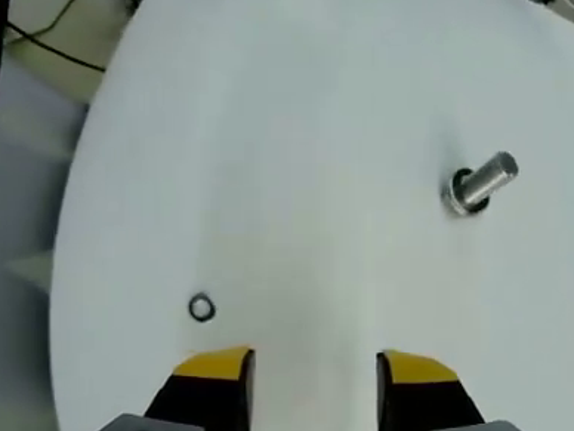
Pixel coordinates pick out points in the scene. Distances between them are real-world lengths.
- Calculate the distance from pixel (x=240, y=55) to pixel (x=150, y=94). Roughly is fine. Tell me briefly.
- About 0.09 m.
- Calculate the distance from pixel (x=315, y=372) to pixel (x=448, y=160). Roughly is fine. Tell me briefly.
- About 0.19 m.
- Calculate the distance from pixel (x=339, y=233) to pixel (x=107, y=382). Roughly is fine. Tell me briefly.
- About 0.20 m.
